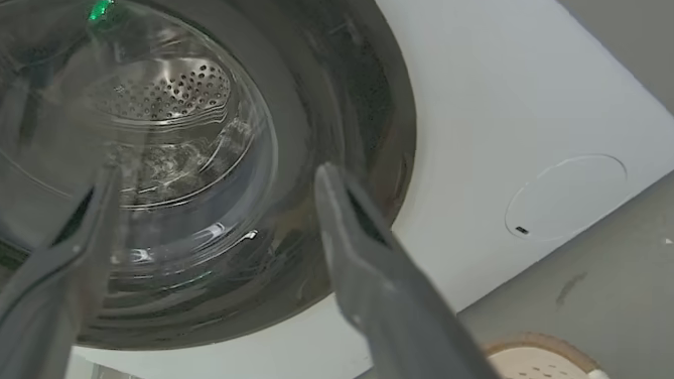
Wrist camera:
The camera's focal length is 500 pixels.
1. Which of point 239,158 or point 100,32 is the shorter distance from the camera?
Point 100,32.
2. At what distance from the camera does point 246,100 appear?
414 mm.
3. Please determine how far apart point 625,319 and point 246,100 are.
433 mm.
4. i need the depth for point 273,39
330 mm.
